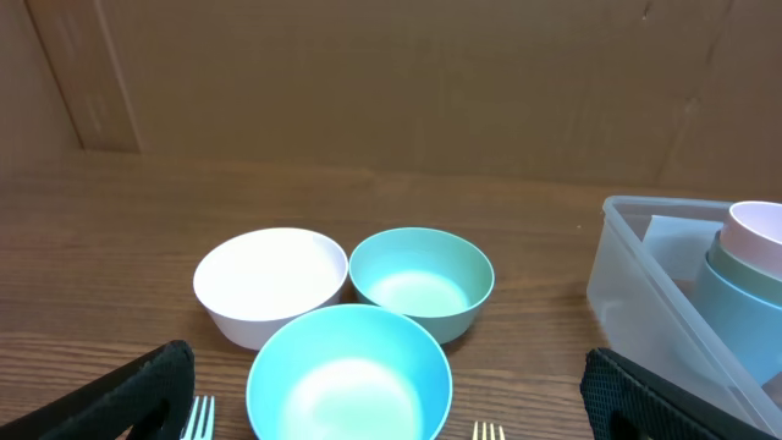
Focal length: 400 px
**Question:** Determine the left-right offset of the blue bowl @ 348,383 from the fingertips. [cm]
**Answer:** left by 3.0

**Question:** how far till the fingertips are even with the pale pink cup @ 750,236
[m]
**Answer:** 0.146

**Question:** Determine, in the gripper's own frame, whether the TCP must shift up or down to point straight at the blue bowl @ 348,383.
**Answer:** down

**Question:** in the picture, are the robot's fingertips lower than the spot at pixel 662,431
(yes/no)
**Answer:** no

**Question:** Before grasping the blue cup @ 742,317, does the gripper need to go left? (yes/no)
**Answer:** no

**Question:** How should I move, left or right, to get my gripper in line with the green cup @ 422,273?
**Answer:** right

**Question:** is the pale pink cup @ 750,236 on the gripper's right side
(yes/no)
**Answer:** yes

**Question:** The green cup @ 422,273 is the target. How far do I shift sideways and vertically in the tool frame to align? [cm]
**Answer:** right by 2.9 / down by 14.3

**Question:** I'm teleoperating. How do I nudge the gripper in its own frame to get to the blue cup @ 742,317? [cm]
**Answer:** right by 23.0 / down by 9.8 / forward by 13.4

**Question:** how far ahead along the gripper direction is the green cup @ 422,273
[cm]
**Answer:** 25.4

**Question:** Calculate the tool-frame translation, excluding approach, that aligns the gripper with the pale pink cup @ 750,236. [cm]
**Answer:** right by 22.5 / down by 4.4

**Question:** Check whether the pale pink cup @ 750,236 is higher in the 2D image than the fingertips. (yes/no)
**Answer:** yes

